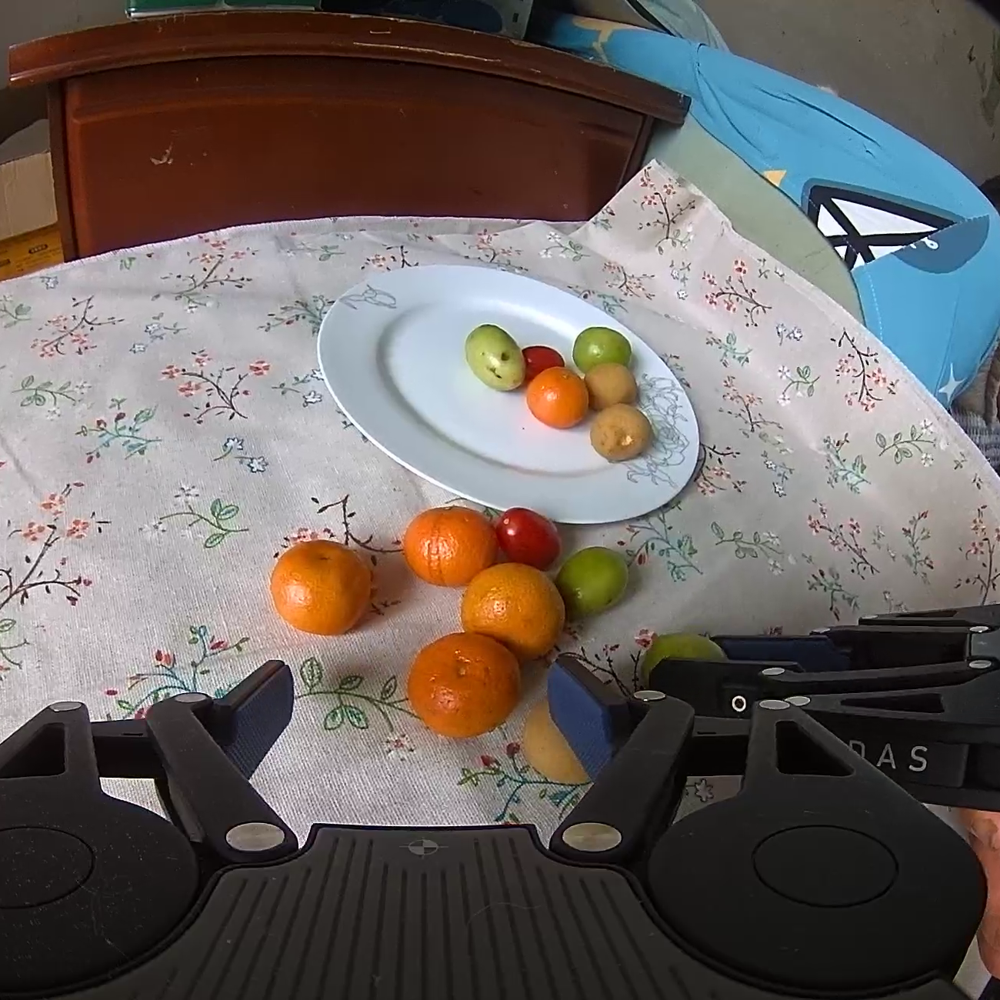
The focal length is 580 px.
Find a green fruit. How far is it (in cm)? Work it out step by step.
Location: (591, 581)
Edges: (583, 549), (604, 610)
Size in pixels = √((604 − 583)² + (610 − 549)²) = 65 px
Physical size ≈ 2.4 cm
Distance = focal length × physical size / size in pixels = 580 × 2.4 / 65 = 21.4 cm
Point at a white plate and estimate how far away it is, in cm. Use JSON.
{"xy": [363, 401], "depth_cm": 24.7}
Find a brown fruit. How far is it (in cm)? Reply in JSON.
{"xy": [548, 751], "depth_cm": 16.2}
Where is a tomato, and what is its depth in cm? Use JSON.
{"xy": [528, 537], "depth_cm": 20.5}
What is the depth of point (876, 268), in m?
0.255
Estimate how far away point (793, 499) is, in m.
0.283
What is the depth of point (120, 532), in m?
0.198
